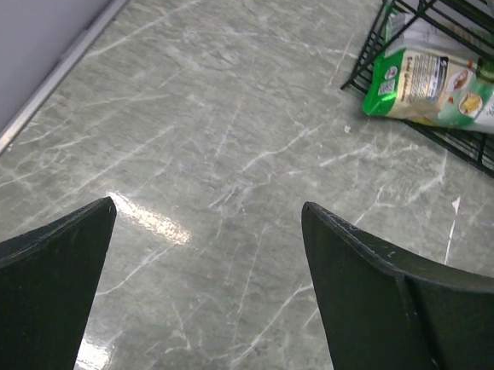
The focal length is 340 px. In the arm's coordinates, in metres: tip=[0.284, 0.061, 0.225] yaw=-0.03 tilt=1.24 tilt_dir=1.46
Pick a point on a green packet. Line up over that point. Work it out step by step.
Green packet: at (430, 82)
Spot straight below the gripper: (167, 252)
Offset right in the picture ≈ 0.272 m
Offset up in the picture ≈ 0.187 m
Picture right, in the arm's axes = (cos(yaw), sin(yaw)) = (cos(-0.03), sin(-0.03)) = (1.000, -0.030)
Picture up, in the arm's axes = (-sin(yaw), cos(yaw)) = (0.030, 1.000)
Move = offset right · picture right + offset up · picture up = 0.272 · (1.000, -0.030) + 0.187 · (0.030, 1.000) = (0.278, 0.179) m
New position = tip + move = (0.284, 0.061) + (0.278, 0.179) = (0.562, 0.240) m
Length of the move = √(0.278² + 0.179²) = 0.331 m
Lined up before the move (within 0.02 m)? 0.331 ≥ 0.02, so no
